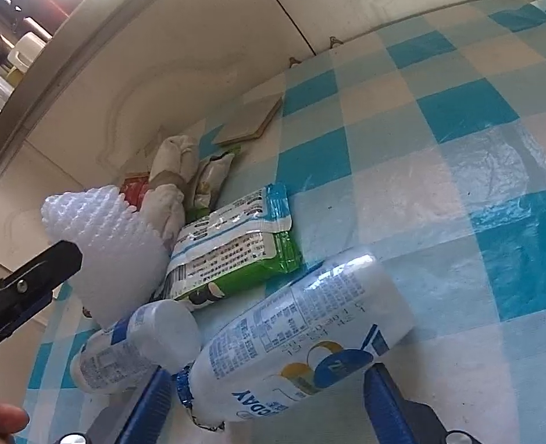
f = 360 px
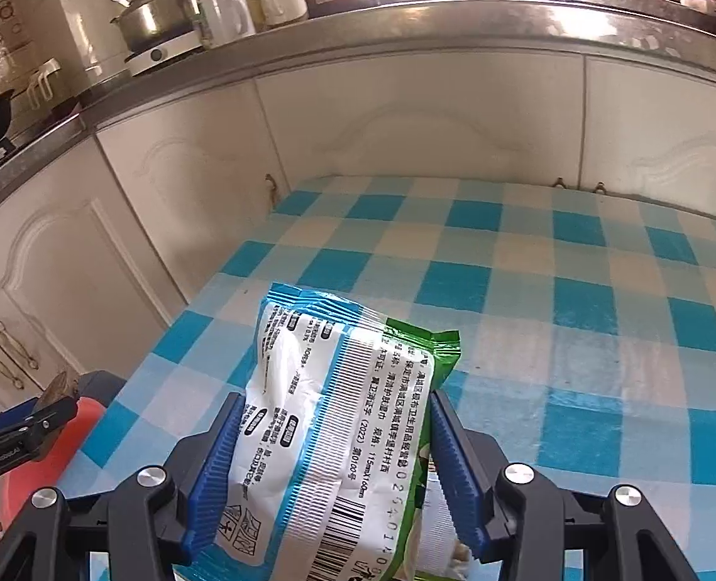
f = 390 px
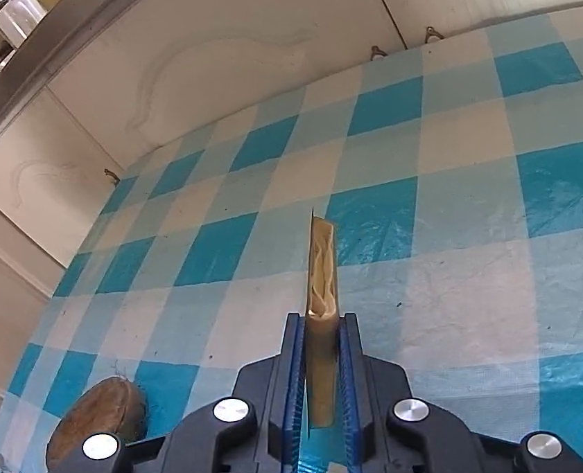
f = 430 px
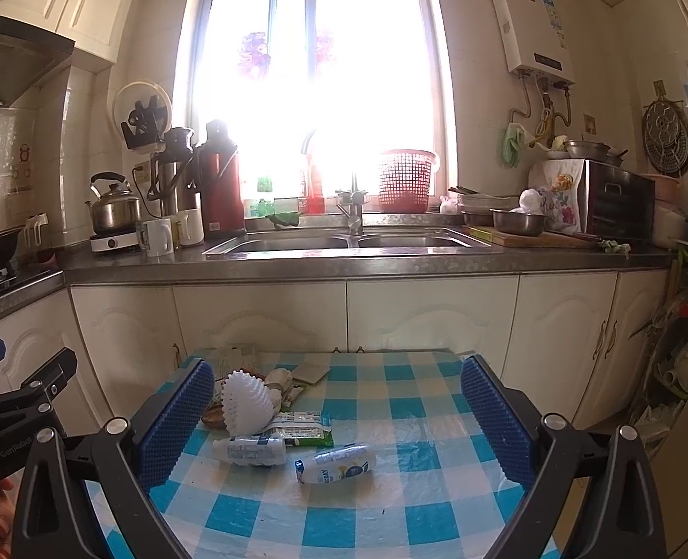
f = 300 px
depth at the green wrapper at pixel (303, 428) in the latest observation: 15.4 inches.
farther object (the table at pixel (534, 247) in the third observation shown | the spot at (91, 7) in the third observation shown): The spot at (91, 7) in the third observation shown.
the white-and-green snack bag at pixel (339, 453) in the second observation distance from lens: 4.0 inches.
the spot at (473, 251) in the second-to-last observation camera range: 6.8 inches.
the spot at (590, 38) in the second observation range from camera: 10.2 inches.
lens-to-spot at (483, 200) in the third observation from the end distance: 15.7 inches.
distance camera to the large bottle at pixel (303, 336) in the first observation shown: 4.4 inches.
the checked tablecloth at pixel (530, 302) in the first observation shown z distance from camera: 4.2 inches.
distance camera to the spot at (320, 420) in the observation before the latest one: 4.8 inches.
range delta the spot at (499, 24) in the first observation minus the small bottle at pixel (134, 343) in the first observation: 2.9 inches.
